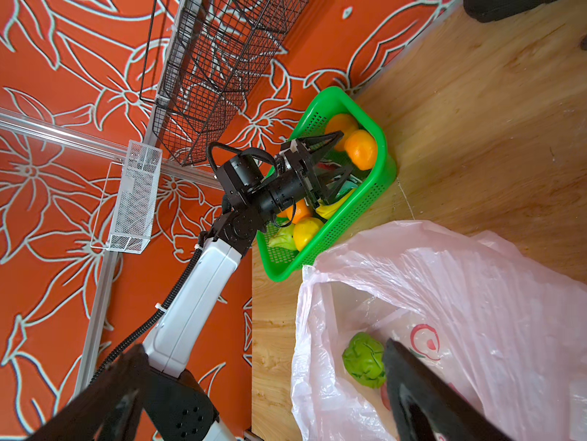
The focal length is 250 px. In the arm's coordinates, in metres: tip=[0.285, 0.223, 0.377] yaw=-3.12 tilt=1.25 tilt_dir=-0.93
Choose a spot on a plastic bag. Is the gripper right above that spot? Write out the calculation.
Plastic bag: pixel (533, 343)
Going straight down, the gripper lands at: (465, 342)
Gap right in the picture: about 0.035 m
Gap up in the picture: about 0.000 m
Picture right, in the arm's axes = (cos(yaw), sin(yaw)) = (cos(-3.12), sin(-3.12)) = (-1.000, -0.022)
Picture up, in the arm's axes = (-sin(yaw), cos(yaw)) = (0.022, -1.000)
Move = gap right * picture right + gap up * picture up = 0.035 * (-1.000, -0.022) + 0.000 * (0.022, -1.000) = (-0.035, -0.001) m
Goal = tip + move = (0.285, 0.223) + (-0.035, -0.001) = (0.250, 0.222) m
Length of the move = sqrt((-0.035)^2 + (-0.001)^2) = 0.035 m
Lined up (within 0.02 m)? 0.035 >= 0.02, so no
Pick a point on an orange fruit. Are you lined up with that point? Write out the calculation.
Orange fruit: pixel (361, 146)
Going straight down, the gripper lands at: (465, 342)
Gap right in the picture: about -0.134 m
Gap up in the picture: about 0.297 m
Picture right, in the arm's axes = (cos(yaw), sin(yaw)) = (cos(-3.12), sin(-3.12)) = (-1.000, -0.022)
Picture up, in the arm's axes = (-sin(yaw), cos(yaw)) = (0.022, -1.000)
Move = gap right * picture right + gap up * picture up = -0.134 * (-1.000, -0.022) + 0.297 * (0.022, -1.000) = (0.141, -0.294) m
Goal = tip + move = (0.285, 0.223) + (0.141, -0.294) = (0.426, -0.071) m
Length of the move = sqrt(0.141^2 + (-0.294)^2) = 0.326 m
Lined up (within 0.02 m)? 0.326 >= 0.02, so no
